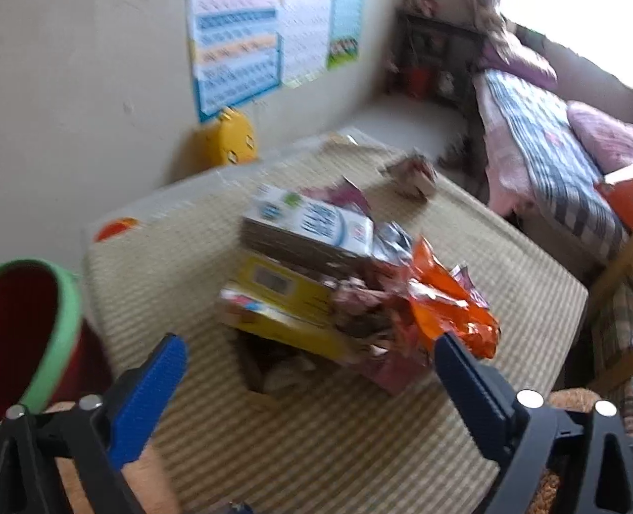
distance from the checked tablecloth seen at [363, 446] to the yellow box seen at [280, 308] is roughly 12.9 cm
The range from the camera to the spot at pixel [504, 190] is 50.6 cm.
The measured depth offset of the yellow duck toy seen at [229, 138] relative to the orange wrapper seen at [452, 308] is 50.8 cm.
